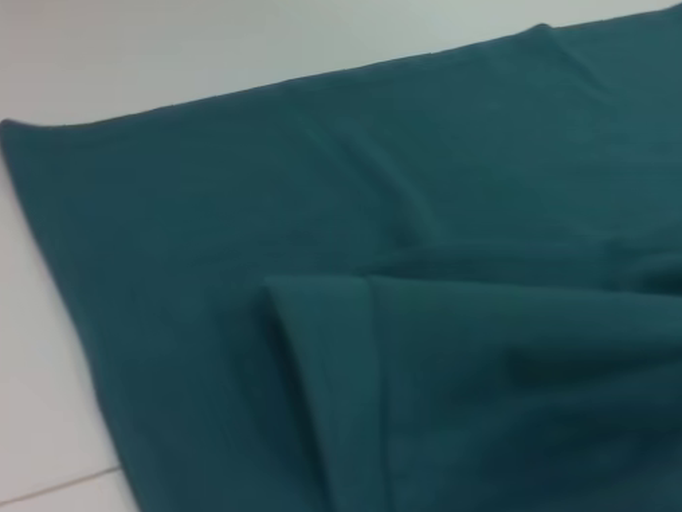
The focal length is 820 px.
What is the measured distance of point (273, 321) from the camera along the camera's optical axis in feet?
1.181

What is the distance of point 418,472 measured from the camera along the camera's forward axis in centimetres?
29.2

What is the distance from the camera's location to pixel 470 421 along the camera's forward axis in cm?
30.8

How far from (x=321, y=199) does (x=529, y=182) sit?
0.115m

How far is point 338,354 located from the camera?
1.060ft

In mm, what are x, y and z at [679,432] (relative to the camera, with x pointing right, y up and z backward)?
(128, -67, -313)

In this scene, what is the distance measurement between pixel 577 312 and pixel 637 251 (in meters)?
0.093

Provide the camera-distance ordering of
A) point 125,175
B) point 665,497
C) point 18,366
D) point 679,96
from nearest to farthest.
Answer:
point 665,497 → point 18,366 → point 125,175 → point 679,96

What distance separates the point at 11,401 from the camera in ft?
1.072

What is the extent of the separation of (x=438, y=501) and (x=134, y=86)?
1.196ft

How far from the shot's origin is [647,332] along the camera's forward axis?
32.5cm

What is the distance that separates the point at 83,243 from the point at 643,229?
0.279 m

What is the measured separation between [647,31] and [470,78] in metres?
0.157

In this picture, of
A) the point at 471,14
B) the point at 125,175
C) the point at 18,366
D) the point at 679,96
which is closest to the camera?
the point at 18,366

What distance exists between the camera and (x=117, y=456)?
308 mm

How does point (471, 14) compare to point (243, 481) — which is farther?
point (471, 14)

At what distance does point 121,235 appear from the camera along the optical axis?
1.347 ft

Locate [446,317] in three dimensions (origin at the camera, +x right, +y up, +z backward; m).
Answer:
(0.041, -0.024, -0.321)

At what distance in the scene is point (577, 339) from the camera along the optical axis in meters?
0.321

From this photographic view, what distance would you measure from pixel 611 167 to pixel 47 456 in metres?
0.329

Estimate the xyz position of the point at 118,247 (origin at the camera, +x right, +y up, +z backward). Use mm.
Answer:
(-109, 4, -403)

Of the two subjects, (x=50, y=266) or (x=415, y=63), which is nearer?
(x=50, y=266)

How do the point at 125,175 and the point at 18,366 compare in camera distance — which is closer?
the point at 18,366
